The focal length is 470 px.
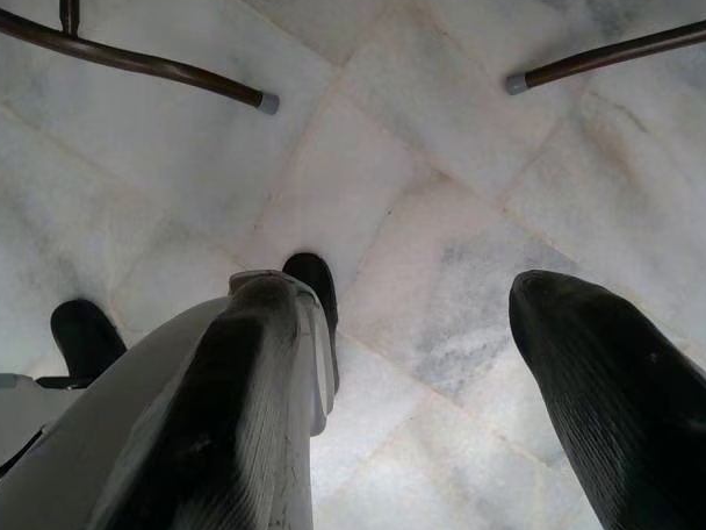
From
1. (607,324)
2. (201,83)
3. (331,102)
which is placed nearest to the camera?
(607,324)

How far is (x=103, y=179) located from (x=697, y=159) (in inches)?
31.77

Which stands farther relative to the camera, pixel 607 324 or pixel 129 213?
pixel 129 213

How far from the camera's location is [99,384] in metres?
0.156

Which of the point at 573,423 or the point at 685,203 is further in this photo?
the point at 685,203

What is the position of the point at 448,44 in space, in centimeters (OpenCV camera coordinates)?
(12.8, -29.3, 61.4)

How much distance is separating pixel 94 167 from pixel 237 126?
0.200 m

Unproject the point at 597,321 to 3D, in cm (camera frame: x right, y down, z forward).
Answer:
(3.8, 0.9, 7.2)

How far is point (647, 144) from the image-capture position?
0.629m

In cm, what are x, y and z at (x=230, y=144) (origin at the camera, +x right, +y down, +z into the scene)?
(-16.3, -16.0, 62.1)

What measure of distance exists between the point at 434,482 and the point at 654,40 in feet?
1.999

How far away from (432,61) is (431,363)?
0.406 metres

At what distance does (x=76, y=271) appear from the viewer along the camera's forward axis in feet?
2.071

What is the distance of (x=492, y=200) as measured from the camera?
0.628 meters

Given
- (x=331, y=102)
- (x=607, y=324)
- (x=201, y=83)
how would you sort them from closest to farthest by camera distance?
(x=607, y=324)
(x=201, y=83)
(x=331, y=102)

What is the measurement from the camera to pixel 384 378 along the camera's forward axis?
0.640 m

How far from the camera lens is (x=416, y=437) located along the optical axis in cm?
64.4

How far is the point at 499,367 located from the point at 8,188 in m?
0.706

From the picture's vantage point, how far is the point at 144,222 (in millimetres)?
628

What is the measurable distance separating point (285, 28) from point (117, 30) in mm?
221

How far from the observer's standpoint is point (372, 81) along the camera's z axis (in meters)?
0.617

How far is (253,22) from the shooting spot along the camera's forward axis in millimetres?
612

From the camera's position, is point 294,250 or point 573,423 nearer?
point 573,423
